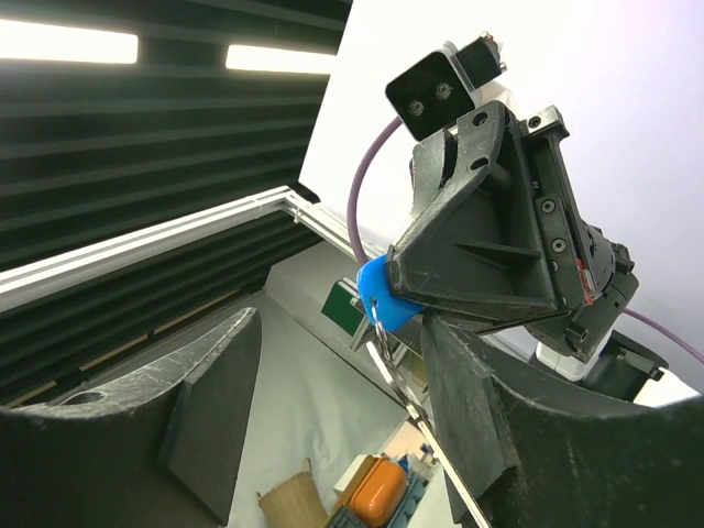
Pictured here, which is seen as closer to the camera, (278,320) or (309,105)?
(309,105)

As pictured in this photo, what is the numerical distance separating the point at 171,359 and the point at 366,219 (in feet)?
2.36

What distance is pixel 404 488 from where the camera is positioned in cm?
236.6

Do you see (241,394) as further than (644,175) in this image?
No

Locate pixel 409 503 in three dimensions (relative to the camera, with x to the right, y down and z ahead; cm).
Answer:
(33.6, 134.9, 240.7)

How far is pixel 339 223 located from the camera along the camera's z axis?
0.81m

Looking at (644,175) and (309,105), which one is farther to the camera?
(309,105)

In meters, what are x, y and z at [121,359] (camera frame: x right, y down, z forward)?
(-1.661, 0.704, 3.128)

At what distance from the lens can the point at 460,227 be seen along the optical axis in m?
0.17

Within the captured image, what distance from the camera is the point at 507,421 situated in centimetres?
7.3

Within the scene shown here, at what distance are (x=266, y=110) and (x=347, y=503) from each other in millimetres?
2324

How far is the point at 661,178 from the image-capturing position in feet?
1.79

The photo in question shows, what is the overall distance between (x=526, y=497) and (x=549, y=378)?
2.6 centimetres

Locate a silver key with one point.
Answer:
(384,352)

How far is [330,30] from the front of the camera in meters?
2.56

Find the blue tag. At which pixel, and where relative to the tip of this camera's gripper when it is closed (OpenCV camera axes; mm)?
(385, 293), offset (14, -9, -17)

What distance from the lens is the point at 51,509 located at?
0.160 feet

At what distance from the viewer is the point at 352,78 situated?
2.357ft

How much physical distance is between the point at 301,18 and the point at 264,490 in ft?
8.40
